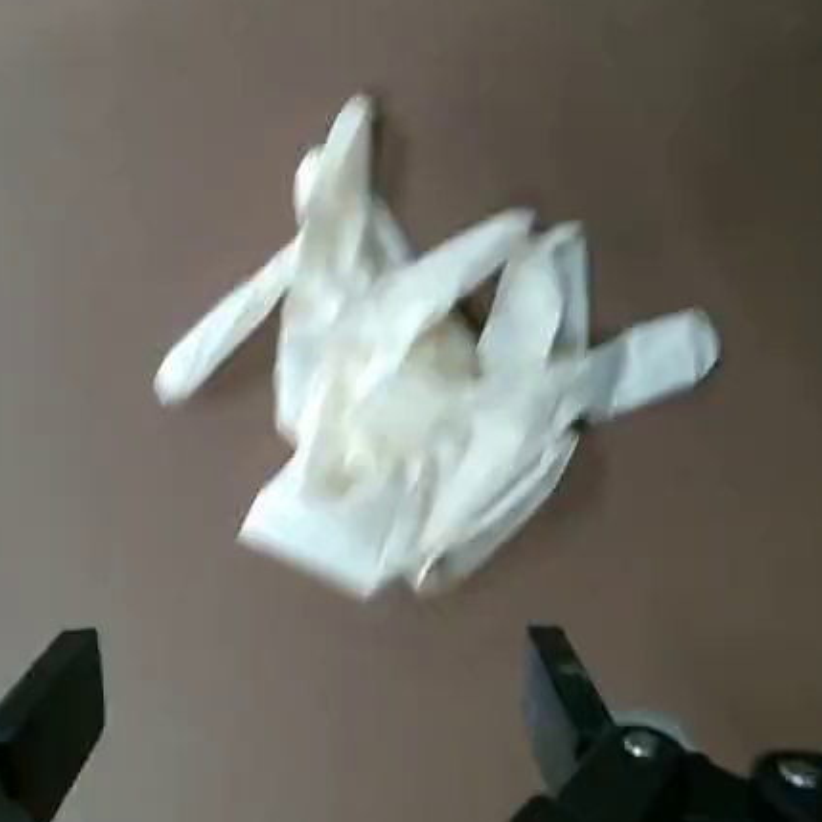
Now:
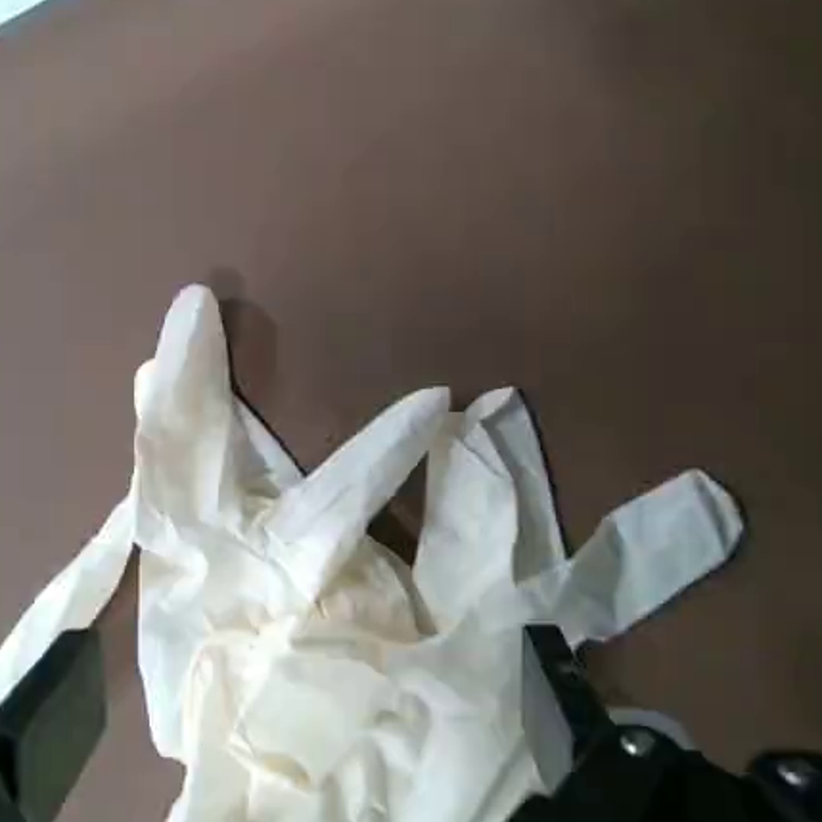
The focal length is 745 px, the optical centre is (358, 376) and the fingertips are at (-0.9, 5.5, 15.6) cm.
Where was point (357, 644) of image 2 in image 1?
[433, 380]
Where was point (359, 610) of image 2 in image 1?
[438, 360]
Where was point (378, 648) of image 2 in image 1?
[446, 385]
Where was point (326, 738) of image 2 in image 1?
[402, 434]
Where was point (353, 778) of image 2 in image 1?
[415, 462]
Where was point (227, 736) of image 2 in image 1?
[338, 419]
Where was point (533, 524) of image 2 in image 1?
[570, 325]
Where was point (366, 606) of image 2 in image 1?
[443, 358]
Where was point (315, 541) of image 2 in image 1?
[416, 306]
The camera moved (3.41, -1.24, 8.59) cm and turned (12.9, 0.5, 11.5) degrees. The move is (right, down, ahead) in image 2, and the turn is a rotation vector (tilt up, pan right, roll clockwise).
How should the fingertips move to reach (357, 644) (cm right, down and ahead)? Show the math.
Same point in image 1: (433, 380)
Lens distortion: small
Corrected for the turn = (433, 380) rotated by (-12.9, -0.5, -11.5) degrees = (445, 535)
Parallax in y = 535 - 644 = -109 px
Pixels from centre = 535 - 376 = 159 px
Depth = (focal length · move down - pixels from centre · move ahead) / parallax = (745 · (-1.24) - 159 · 8.59) / (-109) = (-923.8 - 1365.81) / (-109) = -2289.61 / (-109) = 21.0 cm
Right of the camera = (x - centre x) · depth / focal length = (357 - 358) · 21.0 / 745 = 0.0 cm
Down from the camera = (y - centre y) · depth / focal length = (644 - 376) · 21.0 / 745 = 7.6 cm
From the fingertips = (right, down, depth) - fingertips = (0.0, 7.6, 21.0) - (-0.9, 5.5, 15.6) = (0.9, 2.1, 5.4) cm
Between the fingers? no
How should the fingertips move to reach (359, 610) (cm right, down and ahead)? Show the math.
Same point in image 1: (438, 360)
Lens distortion: small
Corrected for the turn = (438, 360) rotated by (-12.9, -0.5, -11.5) degrees = (445, 513)
Parallax in y = 513 - 610 = -97 px
Pixels from centre = 513 - 376 = 137 px
Depth = (focal length · move down - pixels from centre · move ahead) / parallax = (745 · (-1.24) - 137 · 8.59) / (-97) = (-923.8 - 1176.83) / (-97) = -2100.63 / (-97) = 21.7 cm
Right of the camera = (x - centre x) · depth / focal length = (359 - 358) · 21.7 / 745 = 0.0 cm
Down from the camera = (y - centre y) · depth / focal length = (610 - 376) · 21.7 / 745 = 6.8 cm
From the fingertips = (right, down, depth) - fingertips = (0.0, 6.8, 21.7) - (-0.9, 5.5, 15.6) = (0.9, 1.3, 6.1) cm
Between the fingers? no
